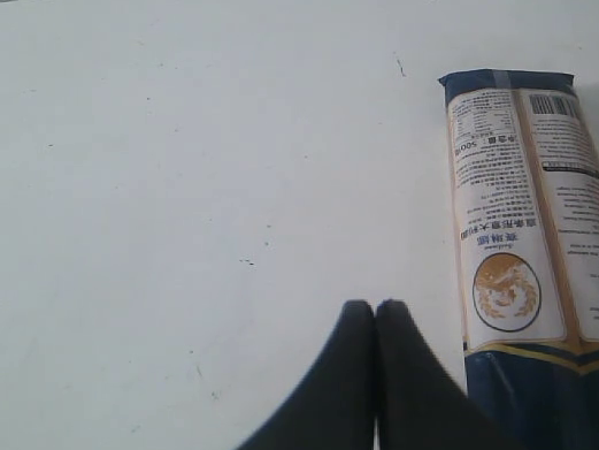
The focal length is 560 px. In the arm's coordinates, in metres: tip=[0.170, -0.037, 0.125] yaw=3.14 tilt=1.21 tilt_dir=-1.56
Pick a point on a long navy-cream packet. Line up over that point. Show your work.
Long navy-cream packet: pixel (539, 274)
Where the gripper would land: below the picture
Gap right in the picture: about 0.076 m
Gap up in the picture: about 0.107 m
Picture right, in the arm's axes = (cos(yaw), sin(yaw)) = (cos(3.14), sin(3.14)) = (-1.000, 0.002)
Picture up, in the arm's axes = (-sin(yaw), cos(yaw)) = (-0.002, -1.000)
Move = gap right * picture right + gap up * picture up = 0.076 * (-1.000, 0.002) + 0.107 * (-0.002, -1.000) = (-0.076, -0.107) m
New position = tip + move = (0.170, -0.037) + (-0.076, -0.107) = (0.094, -0.144) m
Length of the move = sqrt((-0.076)^2 + (-0.107)^2) = 0.131 m
Already lined up (within 0.02 m)? 0.131 >= 0.02, so no
